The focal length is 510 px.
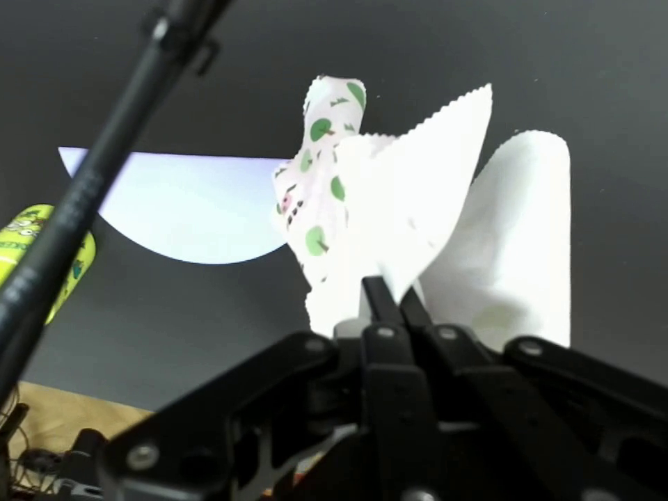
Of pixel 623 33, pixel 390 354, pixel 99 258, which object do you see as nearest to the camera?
pixel 390 354

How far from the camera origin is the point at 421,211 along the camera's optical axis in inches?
6.53

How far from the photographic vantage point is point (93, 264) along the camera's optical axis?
54.6cm

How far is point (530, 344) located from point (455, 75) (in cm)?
35.0

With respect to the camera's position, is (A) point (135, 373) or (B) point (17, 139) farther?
(A) point (135, 373)

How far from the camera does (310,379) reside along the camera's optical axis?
113mm

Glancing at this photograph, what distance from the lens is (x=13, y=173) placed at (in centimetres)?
48.6

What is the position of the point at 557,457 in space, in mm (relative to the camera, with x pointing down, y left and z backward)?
(32, -34, -81)

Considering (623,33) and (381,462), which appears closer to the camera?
(381,462)

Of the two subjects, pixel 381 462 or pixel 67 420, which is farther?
pixel 67 420

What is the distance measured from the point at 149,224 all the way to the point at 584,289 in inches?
17.83

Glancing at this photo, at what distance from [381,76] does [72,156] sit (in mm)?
299

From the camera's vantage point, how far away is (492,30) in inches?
16.11

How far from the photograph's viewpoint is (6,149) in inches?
18.56

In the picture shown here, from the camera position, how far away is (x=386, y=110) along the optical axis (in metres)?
0.445

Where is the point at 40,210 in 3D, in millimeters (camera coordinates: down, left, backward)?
(-40, 296, -495)

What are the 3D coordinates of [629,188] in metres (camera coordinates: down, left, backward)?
(-0.056, -0.264, -0.481)

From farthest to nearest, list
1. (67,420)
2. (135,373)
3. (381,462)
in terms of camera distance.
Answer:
(67,420) → (135,373) → (381,462)

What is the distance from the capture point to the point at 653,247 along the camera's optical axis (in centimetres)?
51.5

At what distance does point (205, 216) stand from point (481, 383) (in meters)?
0.438

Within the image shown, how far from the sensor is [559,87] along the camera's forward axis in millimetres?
433

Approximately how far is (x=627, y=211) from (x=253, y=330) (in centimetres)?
40.0

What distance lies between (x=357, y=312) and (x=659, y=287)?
1.619 ft
